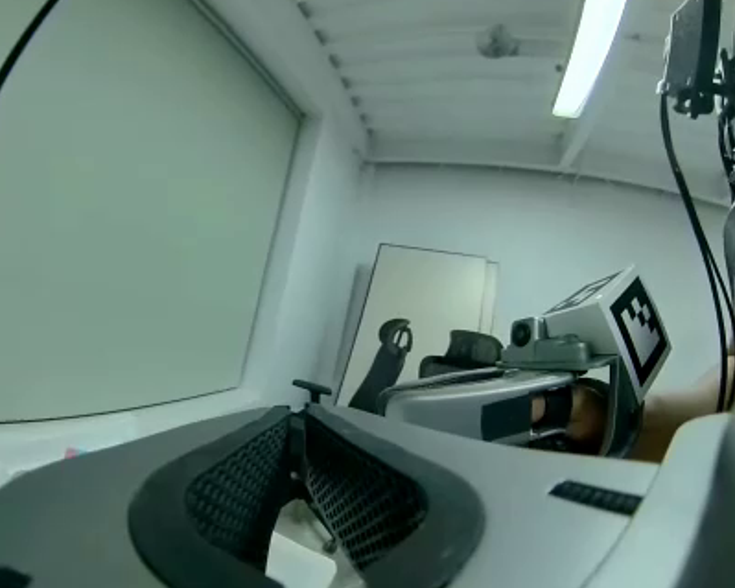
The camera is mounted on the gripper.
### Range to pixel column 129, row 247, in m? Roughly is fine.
0.94m

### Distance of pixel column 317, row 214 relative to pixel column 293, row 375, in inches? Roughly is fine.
54in

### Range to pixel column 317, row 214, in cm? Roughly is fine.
217cm

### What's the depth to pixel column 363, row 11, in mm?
1281mm

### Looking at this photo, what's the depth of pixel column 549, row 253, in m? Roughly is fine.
2.41m

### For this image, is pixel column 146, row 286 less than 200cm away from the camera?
yep

